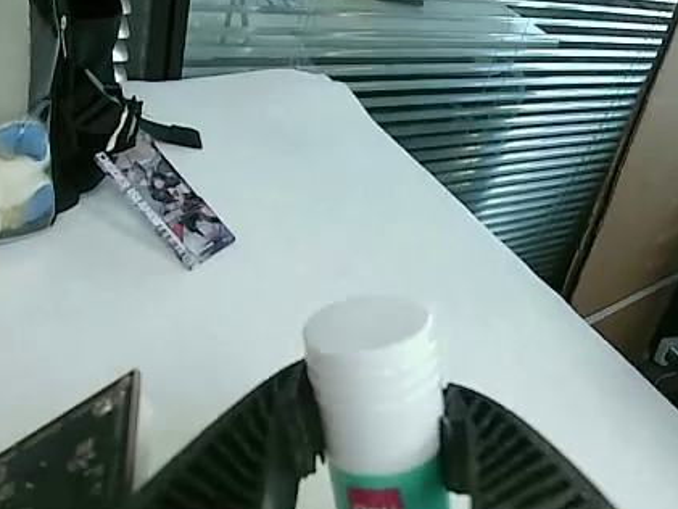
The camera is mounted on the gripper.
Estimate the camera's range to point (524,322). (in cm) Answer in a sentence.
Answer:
From where the picture was taken, point (524,322) is about 54.5 cm away.
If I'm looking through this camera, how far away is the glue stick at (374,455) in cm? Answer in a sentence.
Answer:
The distance from the camera to the glue stick at (374,455) is 12.8 cm.
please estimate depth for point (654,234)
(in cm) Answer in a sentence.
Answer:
Point (654,234) sits 122.0 cm from the camera.
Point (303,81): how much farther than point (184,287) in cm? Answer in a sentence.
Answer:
The depth of point (303,81) exceeds that of point (184,287) by 26.7 cm.
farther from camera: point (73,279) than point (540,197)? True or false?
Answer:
False.
